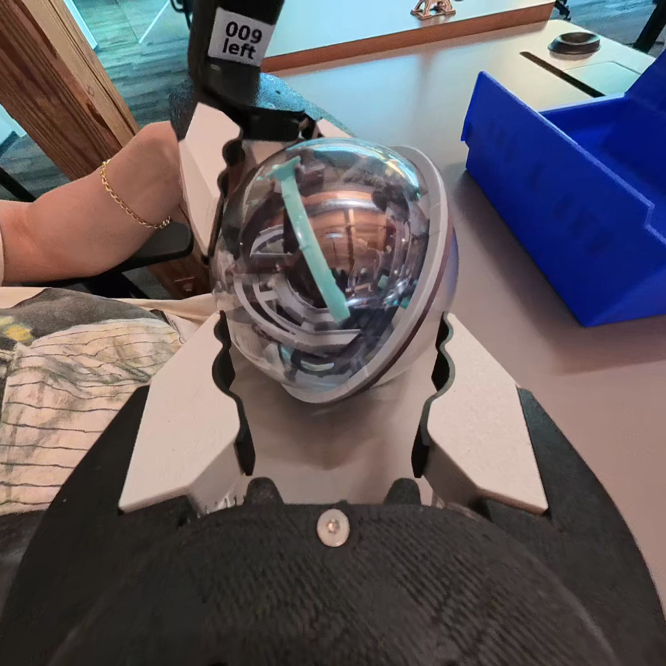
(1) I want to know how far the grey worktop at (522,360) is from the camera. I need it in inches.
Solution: The grey worktop at (522,360) sits about 9.1 in away.
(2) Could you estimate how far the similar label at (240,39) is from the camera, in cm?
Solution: The similar label at (240,39) sits about 18.1 cm away.
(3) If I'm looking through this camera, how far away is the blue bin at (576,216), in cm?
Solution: Close to 22.1 cm.
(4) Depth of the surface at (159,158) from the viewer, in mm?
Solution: It's about 267 mm away.
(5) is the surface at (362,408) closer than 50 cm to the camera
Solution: Yes
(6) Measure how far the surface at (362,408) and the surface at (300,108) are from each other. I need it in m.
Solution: The distance is about 0.225 m.
